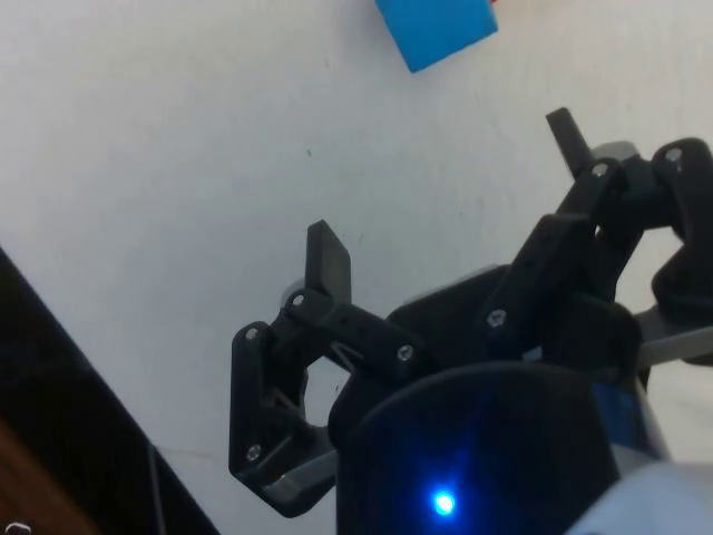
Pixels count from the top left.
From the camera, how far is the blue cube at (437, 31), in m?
The depth is 0.341 metres.
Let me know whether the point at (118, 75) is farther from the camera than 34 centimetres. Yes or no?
Yes.
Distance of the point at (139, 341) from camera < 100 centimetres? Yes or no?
Yes.
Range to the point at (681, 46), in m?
I'd estimate 0.431 metres.
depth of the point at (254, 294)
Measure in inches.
Depth: 23.4 inches.
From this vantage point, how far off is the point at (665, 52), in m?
I'd say 0.435 metres.
